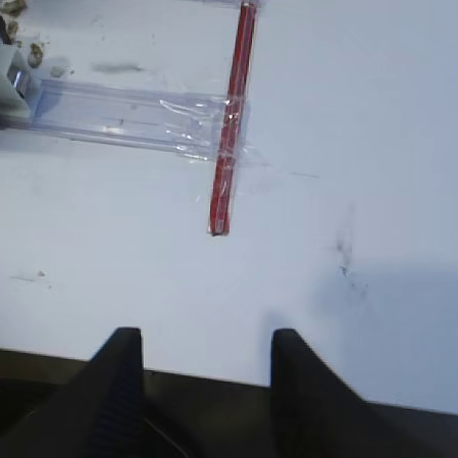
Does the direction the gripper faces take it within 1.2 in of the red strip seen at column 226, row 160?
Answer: Yes
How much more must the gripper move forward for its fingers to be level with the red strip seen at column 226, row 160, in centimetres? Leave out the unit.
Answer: 18.5
